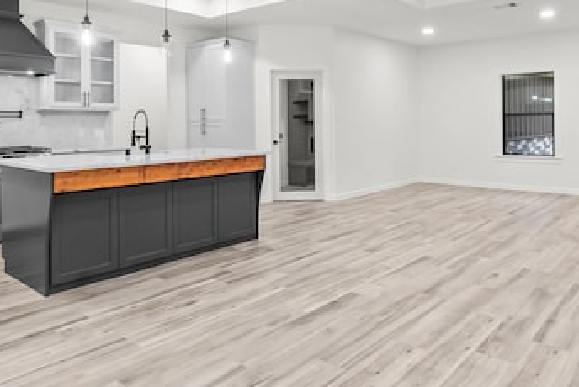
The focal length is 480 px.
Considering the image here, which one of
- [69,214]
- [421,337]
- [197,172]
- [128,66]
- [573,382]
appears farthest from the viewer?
[128,66]

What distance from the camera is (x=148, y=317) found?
3.22 metres

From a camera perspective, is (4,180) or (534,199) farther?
(534,199)

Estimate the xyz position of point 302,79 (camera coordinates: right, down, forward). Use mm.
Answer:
(215, -1893, 7721)

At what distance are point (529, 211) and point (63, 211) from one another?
18.4 ft

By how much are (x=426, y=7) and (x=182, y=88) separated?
4.15 metres

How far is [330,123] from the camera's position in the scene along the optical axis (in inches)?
292

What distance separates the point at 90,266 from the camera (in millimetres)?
3810

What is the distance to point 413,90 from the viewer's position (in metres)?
9.22

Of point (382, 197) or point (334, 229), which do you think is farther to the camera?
point (382, 197)

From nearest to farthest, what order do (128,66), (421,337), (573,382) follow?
1. (573,382)
2. (421,337)
3. (128,66)

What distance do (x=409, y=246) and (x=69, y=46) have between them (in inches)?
187

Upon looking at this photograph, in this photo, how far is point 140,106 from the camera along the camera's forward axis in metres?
8.49

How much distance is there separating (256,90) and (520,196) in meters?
4.54

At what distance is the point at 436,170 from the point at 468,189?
3.12 feet

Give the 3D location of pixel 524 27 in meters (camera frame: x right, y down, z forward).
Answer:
(3.77, -2.67, 7.33)

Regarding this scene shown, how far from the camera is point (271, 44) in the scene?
284 inches

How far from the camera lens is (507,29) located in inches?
294

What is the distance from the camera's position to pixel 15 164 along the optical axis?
3.87 metres

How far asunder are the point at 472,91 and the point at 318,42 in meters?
3.26

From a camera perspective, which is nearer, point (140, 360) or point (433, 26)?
point (140, 360)

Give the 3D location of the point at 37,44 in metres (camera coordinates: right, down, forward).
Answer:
(-2.90, -1.73, 5.42)

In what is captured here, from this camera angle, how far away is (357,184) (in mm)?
8007
